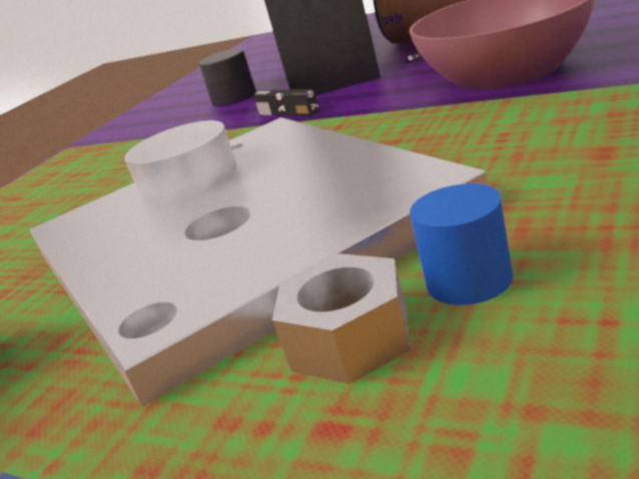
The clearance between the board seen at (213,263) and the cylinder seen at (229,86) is 13.3 centimetres.
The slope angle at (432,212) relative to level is 0 deg.
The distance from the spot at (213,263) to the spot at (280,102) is 22.8 centimetres.
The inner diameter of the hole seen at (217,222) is 3.0 centimetres.
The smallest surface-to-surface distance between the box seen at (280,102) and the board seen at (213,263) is 4.1 centimetres.
